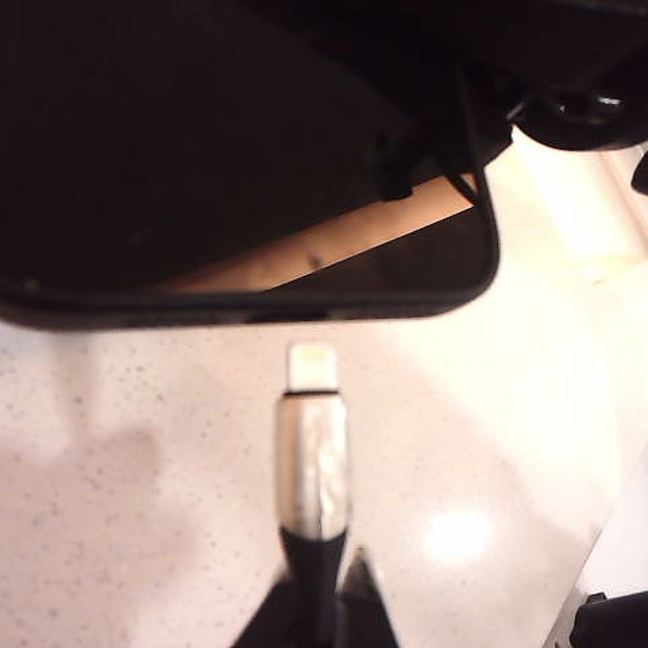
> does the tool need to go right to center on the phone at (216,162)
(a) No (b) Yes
(a)
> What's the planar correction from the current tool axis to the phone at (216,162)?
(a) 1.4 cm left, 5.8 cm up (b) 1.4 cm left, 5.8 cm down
(a)
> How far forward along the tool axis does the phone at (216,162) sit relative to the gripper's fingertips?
1.7 cm
